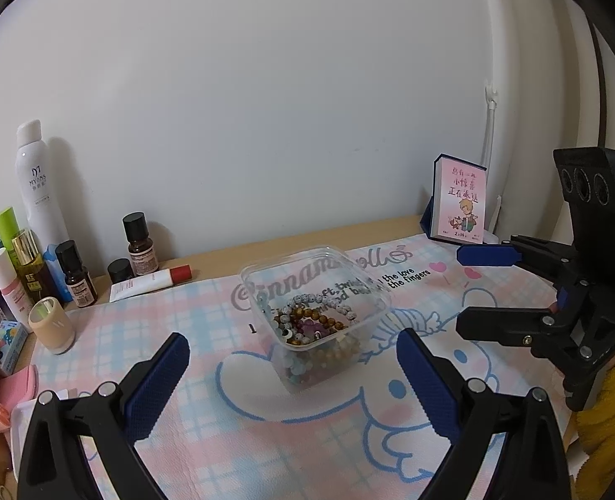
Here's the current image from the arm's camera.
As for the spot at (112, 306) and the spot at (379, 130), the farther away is the spot at (379, 130).
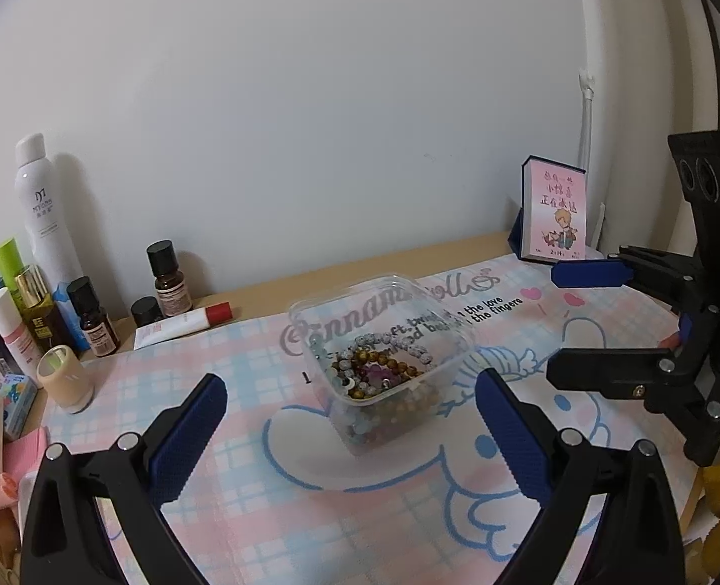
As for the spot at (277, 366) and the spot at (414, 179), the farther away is the spot at (414, 179).
